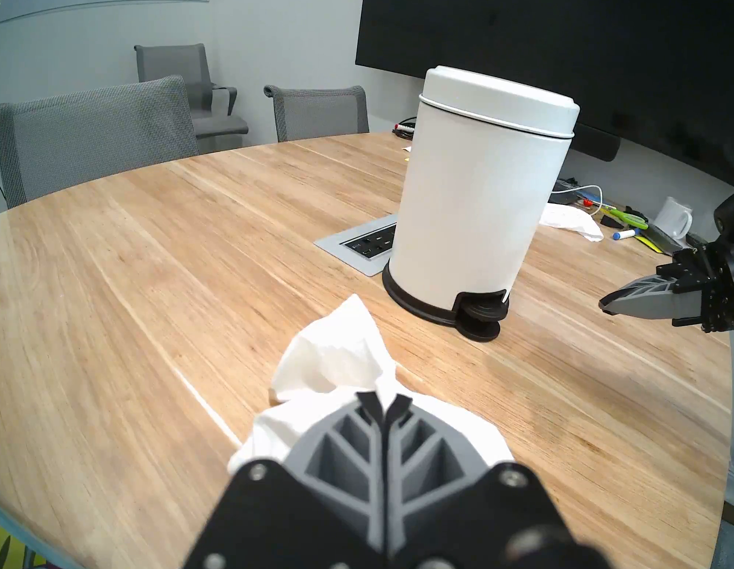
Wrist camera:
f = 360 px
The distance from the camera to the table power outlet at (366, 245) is 22.6 inches.
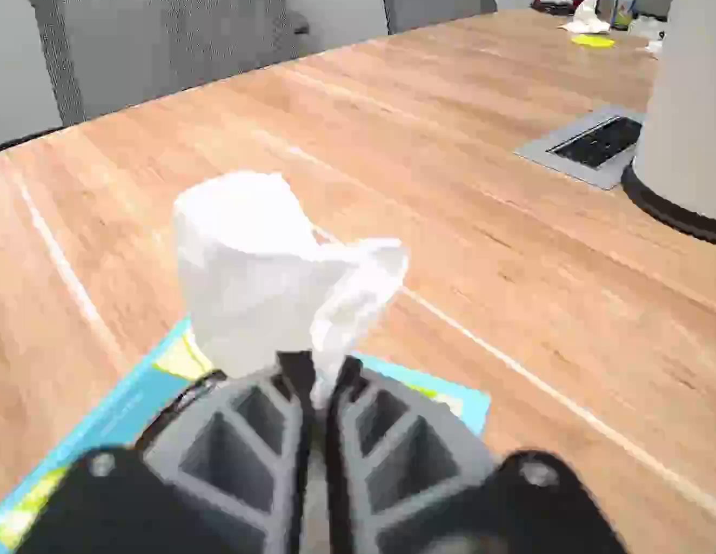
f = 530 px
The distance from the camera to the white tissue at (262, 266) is 4.5 inches.
